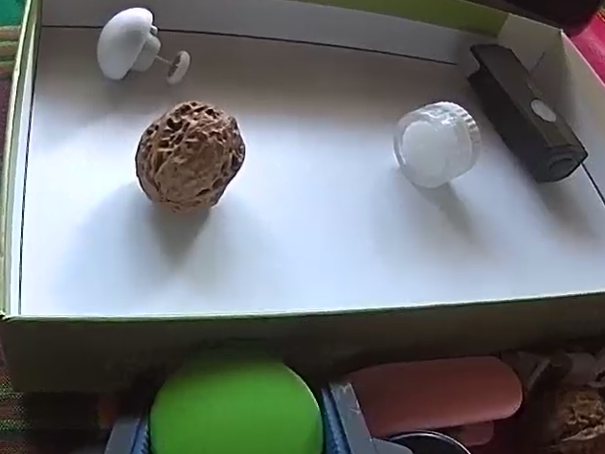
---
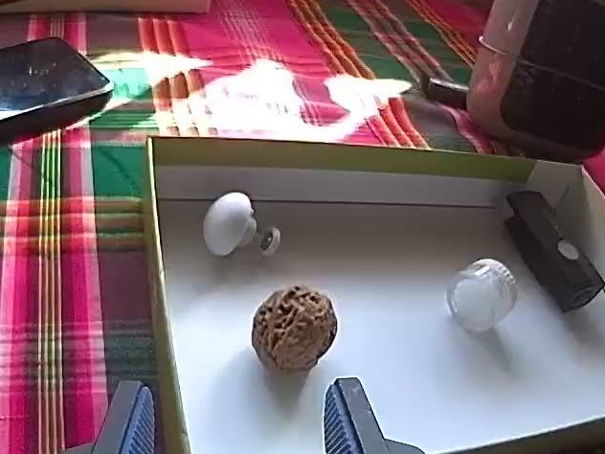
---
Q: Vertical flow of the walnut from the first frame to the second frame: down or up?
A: Down
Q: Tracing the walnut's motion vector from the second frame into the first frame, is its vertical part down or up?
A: Up
